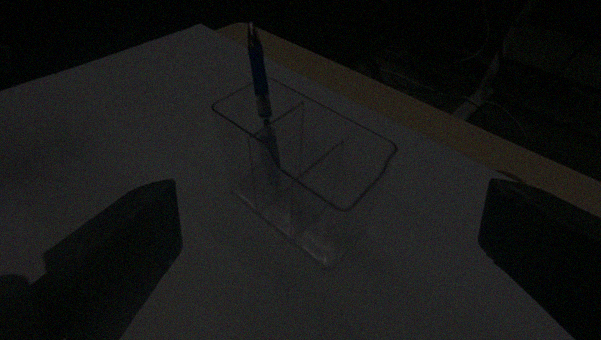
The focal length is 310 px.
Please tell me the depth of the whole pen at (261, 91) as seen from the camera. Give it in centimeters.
24.1 cm
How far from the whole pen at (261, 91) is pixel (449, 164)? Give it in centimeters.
22.4 cm
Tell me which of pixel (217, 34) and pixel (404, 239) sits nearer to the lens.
Pixel (404, 239)
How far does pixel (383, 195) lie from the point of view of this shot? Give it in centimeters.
30.7 cm
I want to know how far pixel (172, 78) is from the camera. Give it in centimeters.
43.9 cm
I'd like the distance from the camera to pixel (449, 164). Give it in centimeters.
33.7 cm
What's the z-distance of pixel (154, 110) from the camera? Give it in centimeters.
38.8 cm
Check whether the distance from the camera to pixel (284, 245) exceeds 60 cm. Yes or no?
No
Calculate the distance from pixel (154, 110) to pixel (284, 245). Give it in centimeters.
25.0 cm
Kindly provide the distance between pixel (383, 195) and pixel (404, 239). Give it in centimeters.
5.1 cm
